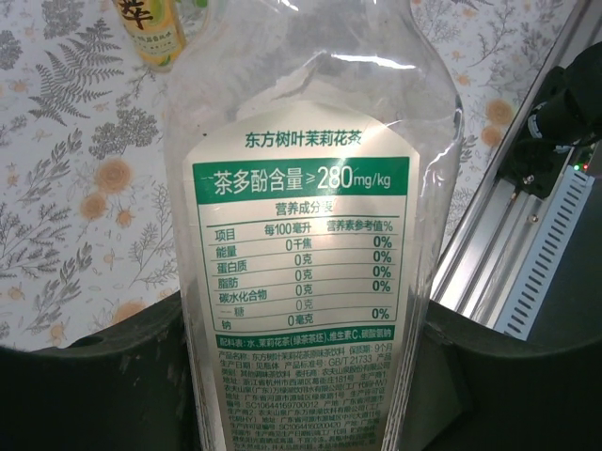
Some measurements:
Question: How far from the camera would you say the green label @ (310, 235) is?
A. 7.1cm
B. 4.6cm
Answer: A. 7.1cm

Question: How far is point (519, 239) from where the picture was taken?
A. 28.3cm
B. 46.0cm
Answer: B. 46.0cm

Question: Which is at a greater distance from the camera, point (99, 188) or point (300, 409)?
A. point (300, 409)
B. point (99, 188)
Answer: B. point (99, 188)

Question: Please tell me the depth of point (498, 325) as seen from the camera.
A. 43.0cm
B. 23.4cm
Answer: A. 43.0cm

